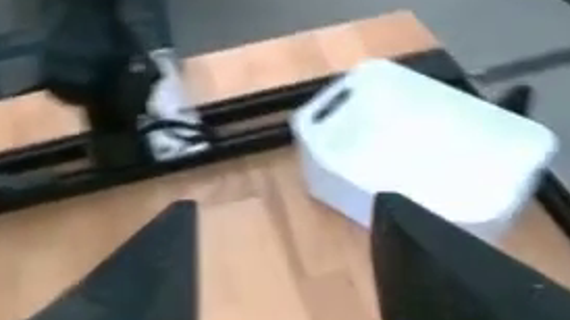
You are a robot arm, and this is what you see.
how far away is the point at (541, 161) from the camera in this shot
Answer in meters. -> 0.572 m from the camera.
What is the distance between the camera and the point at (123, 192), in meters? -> Somewhere near 0.678 m.
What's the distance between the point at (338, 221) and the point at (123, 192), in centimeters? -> I get 21.6 cm.
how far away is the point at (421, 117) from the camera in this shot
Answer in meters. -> Somewhere near 0.643 m.
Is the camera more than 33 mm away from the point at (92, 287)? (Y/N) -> Y
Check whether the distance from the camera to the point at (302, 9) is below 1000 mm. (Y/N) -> N
